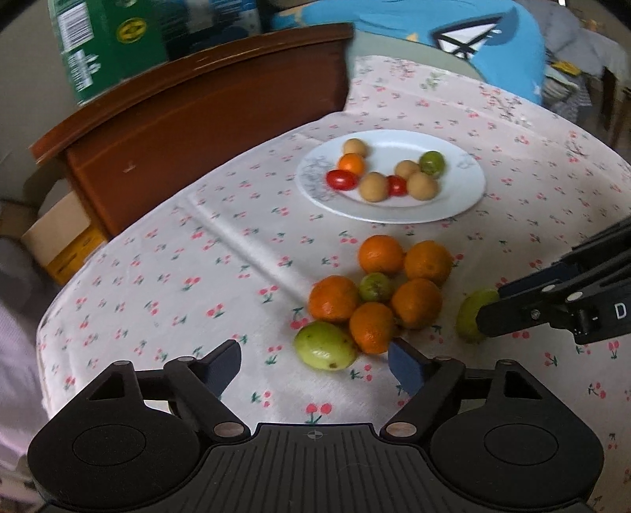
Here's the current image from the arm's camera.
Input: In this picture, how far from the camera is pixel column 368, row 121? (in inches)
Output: 16.7 inches
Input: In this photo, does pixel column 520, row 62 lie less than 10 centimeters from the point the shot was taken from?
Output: no
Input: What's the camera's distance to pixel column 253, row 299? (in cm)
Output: 22.0 centimeters
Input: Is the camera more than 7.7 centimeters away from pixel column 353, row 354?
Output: yes
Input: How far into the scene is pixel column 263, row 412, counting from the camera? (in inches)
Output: 6.2 inches
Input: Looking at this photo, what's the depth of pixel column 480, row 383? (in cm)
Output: 8.0 centimeters
